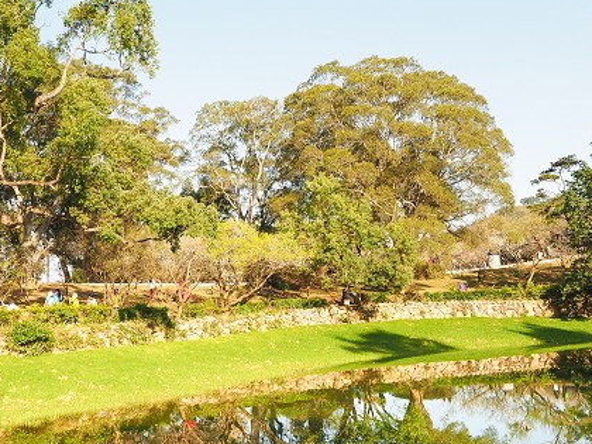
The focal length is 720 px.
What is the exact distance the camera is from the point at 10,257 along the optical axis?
3256 cm

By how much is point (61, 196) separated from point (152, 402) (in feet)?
45.8

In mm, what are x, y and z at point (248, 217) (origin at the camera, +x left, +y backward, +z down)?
(3770, -57015, -350)

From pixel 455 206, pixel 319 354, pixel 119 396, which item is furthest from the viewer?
pixel 455 206

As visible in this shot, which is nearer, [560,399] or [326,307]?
[560,399]

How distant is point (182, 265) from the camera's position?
36.7 m

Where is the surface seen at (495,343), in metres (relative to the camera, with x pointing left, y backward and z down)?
(-9.34, -36.51, 5.68)

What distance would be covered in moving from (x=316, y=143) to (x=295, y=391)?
32.4 metres

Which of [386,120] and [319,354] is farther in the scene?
[386,120]

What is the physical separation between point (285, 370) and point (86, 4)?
16.6m

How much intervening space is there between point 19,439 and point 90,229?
1702 cm

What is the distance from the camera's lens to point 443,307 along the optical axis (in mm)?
42767

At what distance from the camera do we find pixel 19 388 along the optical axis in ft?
66.6

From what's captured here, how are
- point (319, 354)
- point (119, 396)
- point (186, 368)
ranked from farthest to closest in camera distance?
point (319, 354)
point (186, 368)
point (119, 396)

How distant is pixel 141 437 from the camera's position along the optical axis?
53.2 feet

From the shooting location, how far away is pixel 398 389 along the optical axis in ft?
76.7

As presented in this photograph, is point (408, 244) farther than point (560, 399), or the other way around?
point (408, 244)

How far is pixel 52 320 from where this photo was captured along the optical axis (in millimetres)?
27031

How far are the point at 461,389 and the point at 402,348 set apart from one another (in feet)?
37.9

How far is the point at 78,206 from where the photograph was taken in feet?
105

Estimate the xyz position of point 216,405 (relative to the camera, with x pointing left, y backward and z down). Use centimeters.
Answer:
(230, -2087, 519)

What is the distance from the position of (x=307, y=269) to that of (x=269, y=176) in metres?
19.6

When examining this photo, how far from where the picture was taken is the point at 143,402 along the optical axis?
2071 centimetres
